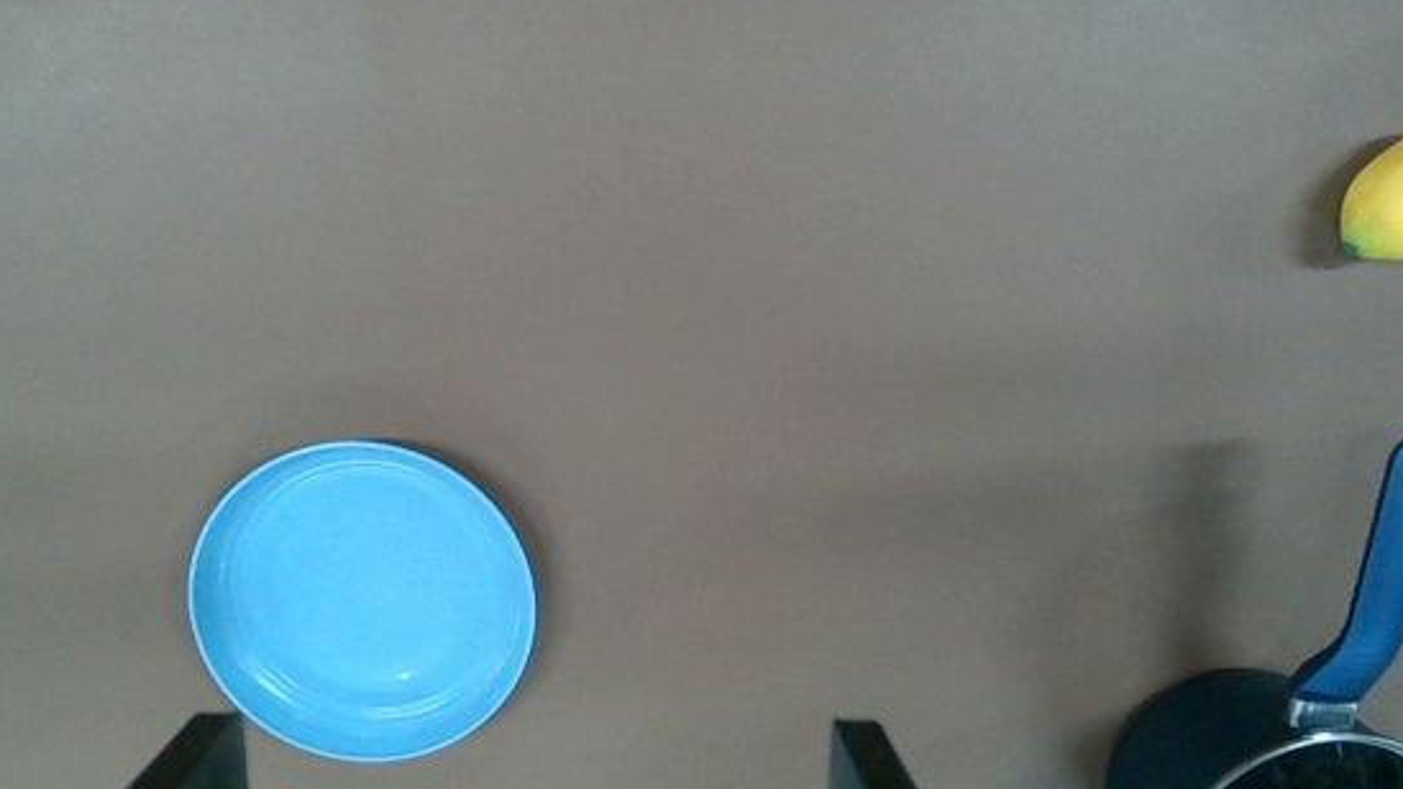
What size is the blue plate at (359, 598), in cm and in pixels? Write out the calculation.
Actual size ≈ 19.9 cm
Edges: (190, 600), (533, 600)
Size in pixels = 533 − 190 = 343 px
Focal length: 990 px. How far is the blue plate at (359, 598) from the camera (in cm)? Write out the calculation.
Depth = focal length × actual size ÷ size in pixels = 990 × 19.9 ÷ 343 = 57.4 cm
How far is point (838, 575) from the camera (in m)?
0.592
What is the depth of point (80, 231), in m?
0.540
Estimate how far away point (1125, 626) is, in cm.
60.2
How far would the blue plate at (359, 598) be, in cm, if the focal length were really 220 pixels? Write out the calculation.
Depth = focal length × actual size ÷ size in pixels = 220 × 19.9 ÷ 343 = 12.8 cm
